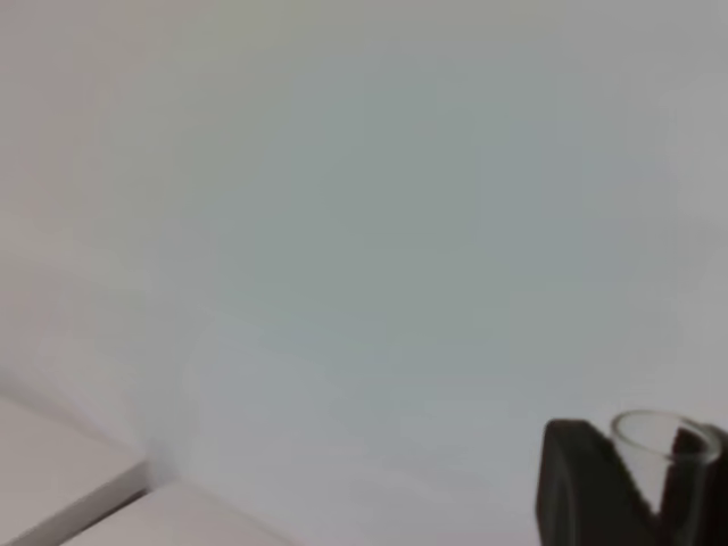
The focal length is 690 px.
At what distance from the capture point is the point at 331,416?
52.2 centimetres

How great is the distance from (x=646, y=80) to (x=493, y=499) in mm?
275

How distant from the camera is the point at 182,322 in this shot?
1.889ft

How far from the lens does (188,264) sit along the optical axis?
0.552 metres

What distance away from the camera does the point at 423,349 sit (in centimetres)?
45.6

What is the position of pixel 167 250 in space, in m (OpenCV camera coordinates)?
(-0.148, -0.034, 0.560)

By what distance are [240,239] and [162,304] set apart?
115mm

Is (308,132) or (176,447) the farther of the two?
(176,447)

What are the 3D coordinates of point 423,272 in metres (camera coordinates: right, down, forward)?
(0.046, -0.013, 0.437)

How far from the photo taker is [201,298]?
0.556 meters

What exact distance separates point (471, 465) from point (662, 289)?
17.7 centimetres

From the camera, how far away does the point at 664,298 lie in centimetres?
35.8

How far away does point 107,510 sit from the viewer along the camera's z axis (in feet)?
2.000

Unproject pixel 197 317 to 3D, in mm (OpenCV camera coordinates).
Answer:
(-126, 20, 564)

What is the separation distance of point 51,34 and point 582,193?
43.7 centimetres

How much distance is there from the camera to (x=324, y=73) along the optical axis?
0.427 m

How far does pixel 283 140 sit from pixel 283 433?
0.764 feet

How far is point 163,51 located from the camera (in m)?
0.497

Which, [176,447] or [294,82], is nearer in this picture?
[294,82]

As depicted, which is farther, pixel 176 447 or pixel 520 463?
pixel 176 447

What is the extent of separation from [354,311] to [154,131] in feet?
0.687
